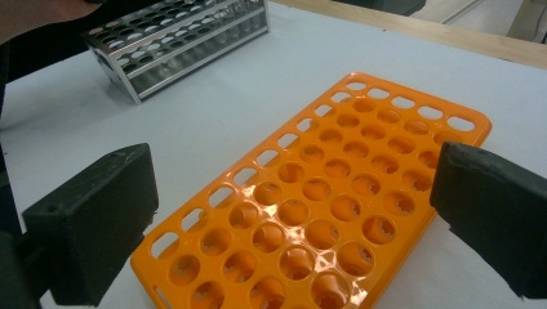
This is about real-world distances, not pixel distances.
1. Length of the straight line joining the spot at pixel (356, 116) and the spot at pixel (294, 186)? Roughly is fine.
8 cm.
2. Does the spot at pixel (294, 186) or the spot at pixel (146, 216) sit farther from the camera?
The spot at pixel (294, 186).
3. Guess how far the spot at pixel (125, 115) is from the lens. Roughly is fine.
36 cm.
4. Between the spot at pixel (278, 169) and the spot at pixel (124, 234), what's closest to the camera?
The spot at pixel (124, 234).
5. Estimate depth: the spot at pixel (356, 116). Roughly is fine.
22 cm.
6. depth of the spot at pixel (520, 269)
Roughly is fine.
6 cm.
